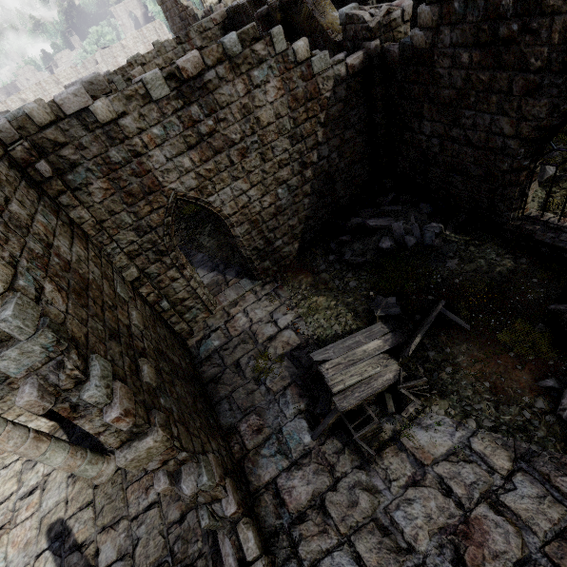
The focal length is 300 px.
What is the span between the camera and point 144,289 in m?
8.72

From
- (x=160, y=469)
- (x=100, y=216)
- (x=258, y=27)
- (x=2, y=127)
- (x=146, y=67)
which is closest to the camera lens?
(x=160, y=469)

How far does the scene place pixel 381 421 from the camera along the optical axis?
659cm

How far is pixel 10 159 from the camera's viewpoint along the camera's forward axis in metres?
6.00

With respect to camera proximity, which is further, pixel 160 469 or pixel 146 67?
pixel 146 67

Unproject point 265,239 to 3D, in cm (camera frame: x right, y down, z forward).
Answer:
(-58, -146, 1024)

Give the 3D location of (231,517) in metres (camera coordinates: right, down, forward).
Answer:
(-0.95, 4.31, 5.51)

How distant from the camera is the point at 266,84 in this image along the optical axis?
310 inches

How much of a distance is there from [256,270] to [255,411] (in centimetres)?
472

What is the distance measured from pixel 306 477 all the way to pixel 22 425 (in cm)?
619

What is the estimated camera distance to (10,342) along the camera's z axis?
152 inches

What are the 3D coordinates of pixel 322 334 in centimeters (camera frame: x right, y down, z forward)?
(111, 147, 865)

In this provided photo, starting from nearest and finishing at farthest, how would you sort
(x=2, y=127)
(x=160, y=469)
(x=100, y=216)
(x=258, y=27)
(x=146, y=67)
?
(x=160, y=469), (x=2, y=127), (x=100, y=216), (x=258, y=27), (x=146, y=67)

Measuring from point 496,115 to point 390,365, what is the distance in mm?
5965

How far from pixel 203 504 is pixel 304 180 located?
8772 mm

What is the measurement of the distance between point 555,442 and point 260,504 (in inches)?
226

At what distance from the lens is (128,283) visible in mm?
8155

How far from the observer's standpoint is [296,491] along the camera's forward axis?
6239 millimetres

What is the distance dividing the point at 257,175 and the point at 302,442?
7190 mm

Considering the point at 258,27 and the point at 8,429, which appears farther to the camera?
the point at 258,27

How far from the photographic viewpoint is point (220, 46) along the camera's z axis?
7.06 metres

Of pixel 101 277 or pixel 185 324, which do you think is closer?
pixel 101 277

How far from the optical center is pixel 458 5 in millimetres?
6165
